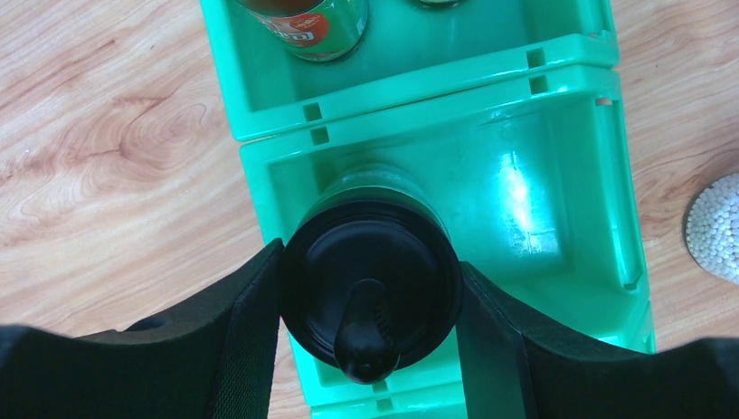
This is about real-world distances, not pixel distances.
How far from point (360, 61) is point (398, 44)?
2.4 centimetres

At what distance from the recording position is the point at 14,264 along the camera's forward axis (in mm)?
267

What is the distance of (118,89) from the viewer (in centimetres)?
24.5

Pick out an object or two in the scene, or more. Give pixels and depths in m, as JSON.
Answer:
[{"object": "green bin", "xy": [543, 166], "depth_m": 0.228}, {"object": "black-capped shaker", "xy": [373, 282], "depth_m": 0.114}]

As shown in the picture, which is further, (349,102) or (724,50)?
(724,50)

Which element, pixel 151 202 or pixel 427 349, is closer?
pixel 427 349

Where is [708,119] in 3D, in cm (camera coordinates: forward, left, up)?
(21.7, -19.6, 5.2)

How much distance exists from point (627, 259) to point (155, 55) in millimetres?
288

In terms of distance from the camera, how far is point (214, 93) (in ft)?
0.79

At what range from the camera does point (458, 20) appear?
221 mm

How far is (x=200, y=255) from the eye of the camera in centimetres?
25.5

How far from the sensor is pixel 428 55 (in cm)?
22.5

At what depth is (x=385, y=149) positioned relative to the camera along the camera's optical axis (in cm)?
23.3

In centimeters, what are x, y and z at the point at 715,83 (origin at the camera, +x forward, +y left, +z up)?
(21.5, -19.7, 7.2)

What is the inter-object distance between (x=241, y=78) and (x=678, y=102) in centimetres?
23.7

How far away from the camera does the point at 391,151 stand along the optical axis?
23.3cm

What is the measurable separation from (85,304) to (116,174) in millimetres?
93

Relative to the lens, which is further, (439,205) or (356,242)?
(439,205)
